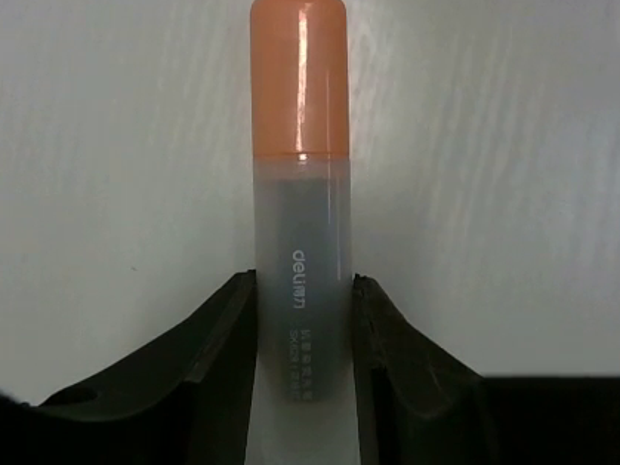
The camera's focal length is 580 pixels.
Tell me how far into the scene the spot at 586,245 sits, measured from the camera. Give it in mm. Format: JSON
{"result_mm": 151}
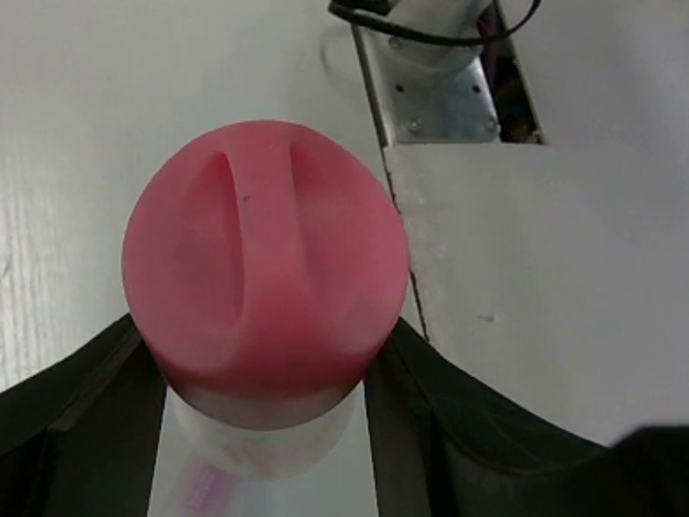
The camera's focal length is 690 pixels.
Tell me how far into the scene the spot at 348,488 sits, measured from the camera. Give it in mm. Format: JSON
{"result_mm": 373}
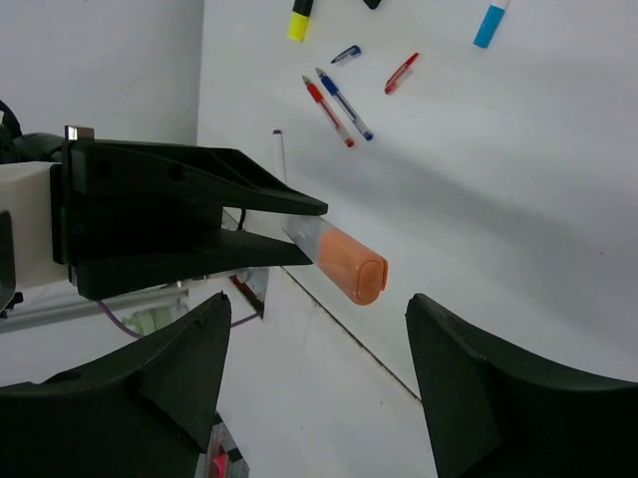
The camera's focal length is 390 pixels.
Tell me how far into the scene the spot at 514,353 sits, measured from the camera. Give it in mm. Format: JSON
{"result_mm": 88}
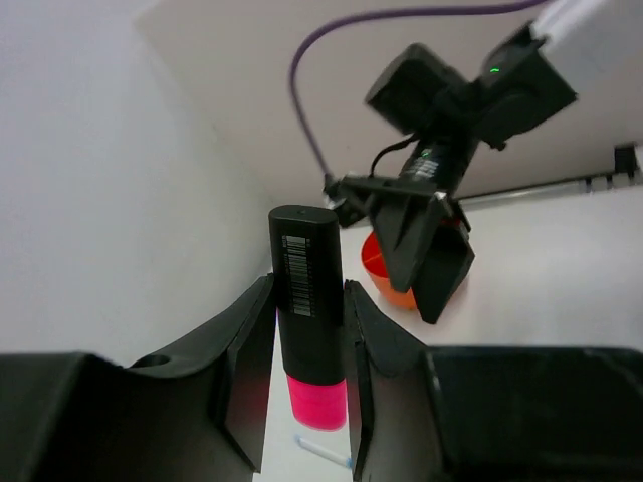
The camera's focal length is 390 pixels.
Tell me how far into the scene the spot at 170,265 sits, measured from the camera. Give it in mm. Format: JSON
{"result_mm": 759}
